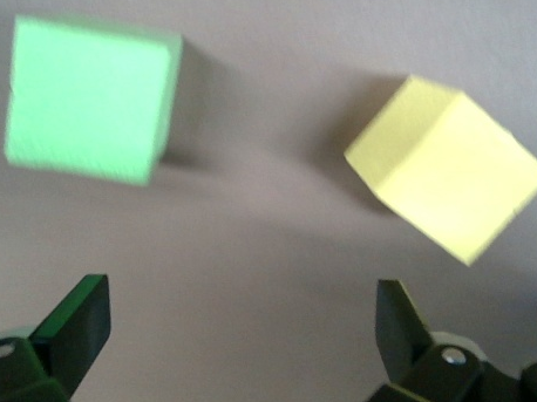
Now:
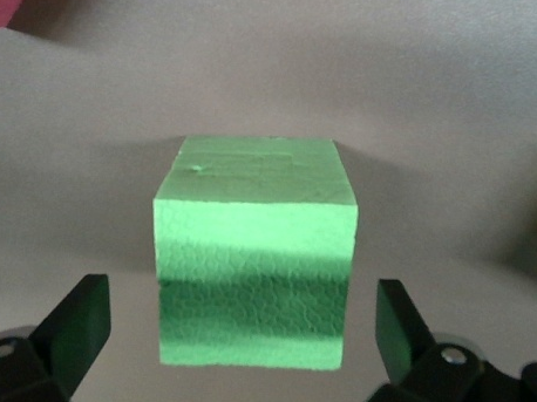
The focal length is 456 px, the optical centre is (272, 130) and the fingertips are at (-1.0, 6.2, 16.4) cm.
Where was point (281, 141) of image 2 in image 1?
[139, 25]
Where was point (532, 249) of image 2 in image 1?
[328, 152]
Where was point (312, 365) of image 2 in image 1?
[124, 176]
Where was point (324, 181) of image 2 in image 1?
[154, 37]
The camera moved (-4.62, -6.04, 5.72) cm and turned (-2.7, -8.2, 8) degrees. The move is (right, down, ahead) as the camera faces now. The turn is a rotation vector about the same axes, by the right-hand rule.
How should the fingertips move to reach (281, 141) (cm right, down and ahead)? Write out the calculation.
In image 1: (139, 25)
Lens distortion: small
Without the rotation = (139, 25) rotated by (2.7, 8.2, -8) degrees = (192, 21)
Shift in y = 21 - 141 = -120 px
Pixels from centre = 21 - 130 = -109 px
Depth = (focal length * move down - pixels from centre * move ahead) / shift = (456 * (-6.04) - (-109) * 5.72) / (-120) = (-2754.24 - (-623.48)) / (-120) = -2130.76 / (-120) = 17.8 cm
Right of the camera = (x - centre x) * depth / focal length = (281 - 272) * 17.8 / 456 = 0.4 cm
Down from the camera = (y - centre y) * depth / focal length = (141 - 130) * 17.8 / 456 = 0.4 cm
From the fingertips = (right, down, depth) - fingertips = (0.4, 0.4, 17.8) - (-1.0, 6.2, 16.4) = (1.4, -5.8, 1.4) cm
Between the fingers? no
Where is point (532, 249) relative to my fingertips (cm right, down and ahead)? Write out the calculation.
In image 1: (328, 152)
Lens distortion: small
Without the rotation = (328, 152) rotated by (2.7, 8.2, -8) degrees = (397, 118)
Shift in x = 397 - 532 = -135 px
Pixels from centre = 397 - 272 = 125 px
Depth = (focal length * move right - pixels from centre * move ahead) / shift = (456 * (-4.62) - 125 * 5.72) / (-135) = (-2106.72 - 715) / (-135) = -2821.72 / (-135) = 20.9 cm
Right of the camera: about 12.1 cm
Down from the camera: about 5.5 cm
From the fingertips = (right, down, depth) - fingertips = (12.1, 5.5, 20.9) - (-1.0, 6.2, 16.4) = (13.1, -0.7, 4.5) cm
Between the fingers? no
